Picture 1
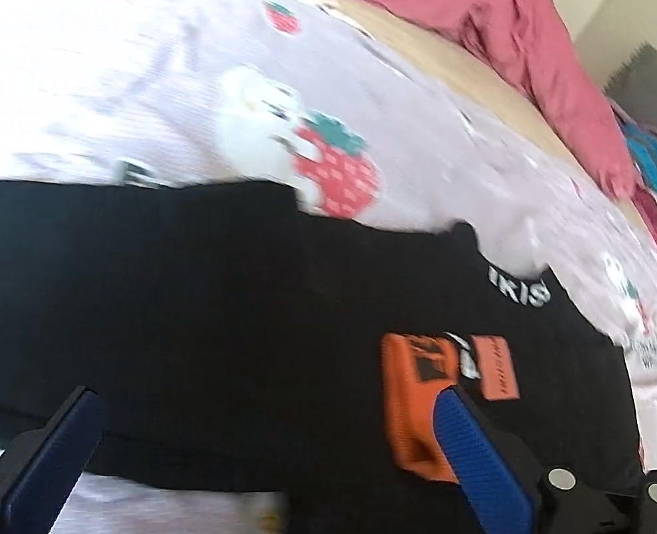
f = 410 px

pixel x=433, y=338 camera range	9.8 in
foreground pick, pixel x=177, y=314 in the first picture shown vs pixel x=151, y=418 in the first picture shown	pixel x=151, y=418 in the first picture shown
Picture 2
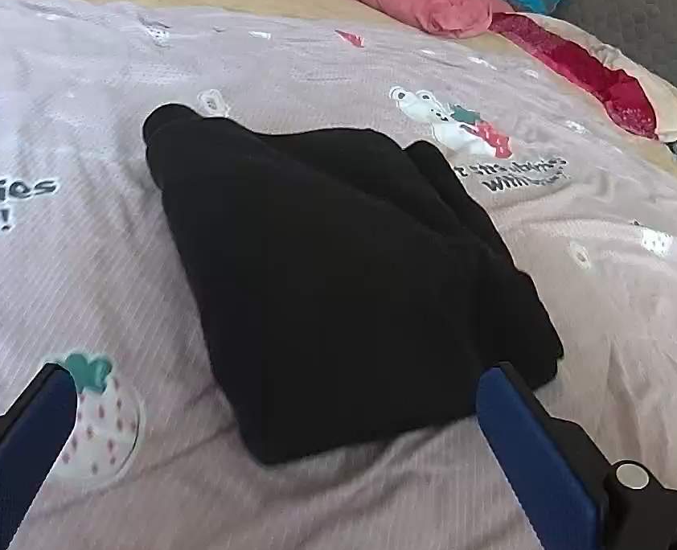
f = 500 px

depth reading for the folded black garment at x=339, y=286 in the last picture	8.9 in
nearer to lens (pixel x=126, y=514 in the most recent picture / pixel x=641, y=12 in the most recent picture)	pixel x=126, y=514 in the most recent picture
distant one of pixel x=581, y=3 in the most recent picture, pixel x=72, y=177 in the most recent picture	pixel x=581, y=3 in the most recent picture
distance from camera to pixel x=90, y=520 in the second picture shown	6.5 in
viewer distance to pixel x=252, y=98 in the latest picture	17.9 in
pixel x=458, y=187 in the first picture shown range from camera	15.9 in
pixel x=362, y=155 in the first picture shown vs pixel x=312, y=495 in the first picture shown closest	pixel x=312, y=495 in the first picture shown
